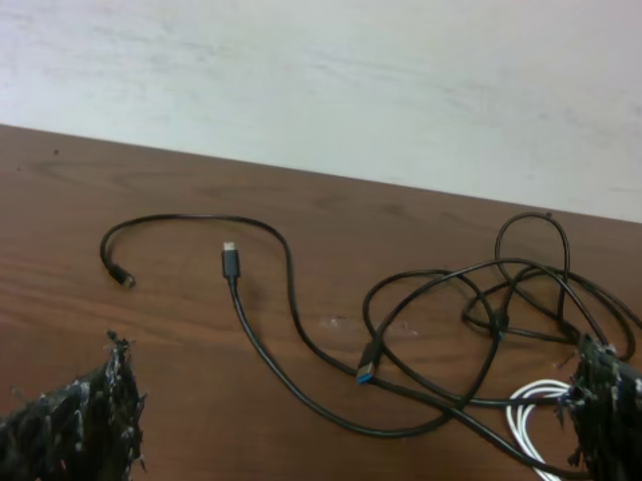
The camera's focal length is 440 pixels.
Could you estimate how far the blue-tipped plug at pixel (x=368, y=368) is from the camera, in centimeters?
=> 30.9 centimeters
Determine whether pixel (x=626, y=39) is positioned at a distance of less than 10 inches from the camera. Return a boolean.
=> false
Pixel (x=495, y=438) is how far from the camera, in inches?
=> 10.7 inches
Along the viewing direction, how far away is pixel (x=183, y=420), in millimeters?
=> 265 millimeters
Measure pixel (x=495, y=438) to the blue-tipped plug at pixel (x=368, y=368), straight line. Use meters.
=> 0.094 meters
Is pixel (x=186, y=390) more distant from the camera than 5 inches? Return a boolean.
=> true
